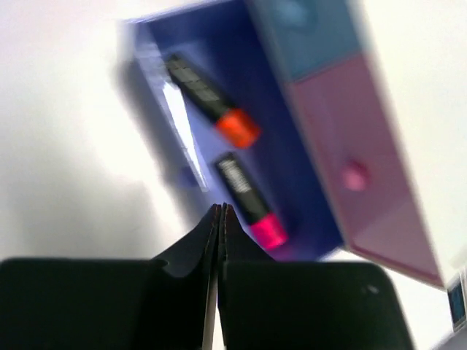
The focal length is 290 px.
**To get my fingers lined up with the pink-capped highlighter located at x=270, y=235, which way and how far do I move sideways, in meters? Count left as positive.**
-0.042

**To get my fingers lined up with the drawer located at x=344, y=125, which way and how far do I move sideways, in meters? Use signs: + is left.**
-0.078

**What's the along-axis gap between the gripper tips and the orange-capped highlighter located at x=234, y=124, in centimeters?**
12.3

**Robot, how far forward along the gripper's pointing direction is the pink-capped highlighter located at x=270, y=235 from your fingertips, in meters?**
0.053

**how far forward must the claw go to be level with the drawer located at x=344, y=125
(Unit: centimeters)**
6.2

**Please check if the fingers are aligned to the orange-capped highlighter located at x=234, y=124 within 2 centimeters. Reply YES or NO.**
NO

